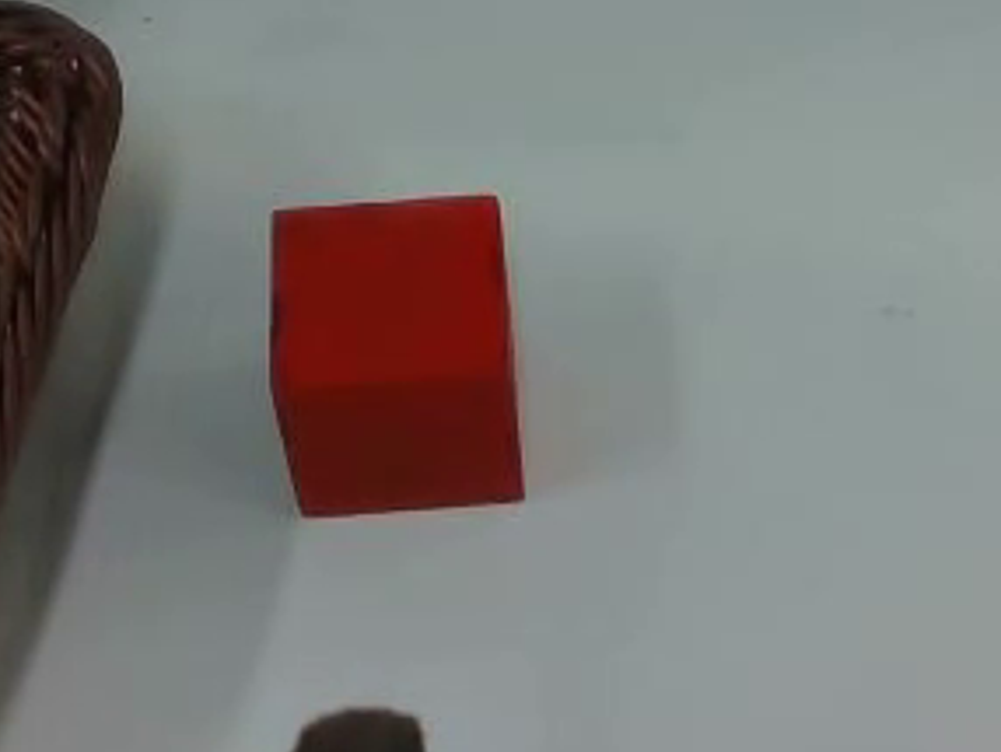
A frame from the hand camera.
Query: How wide do my fingers need to spread to hold the red cube at pixel (390,334)? In millimeters, please. A rough figure will do.
Result: 48
Query: How much distance separates the camera from the red cube at pixel (390,334)? In millimeters, please. A rough figure will do.
Result: 436
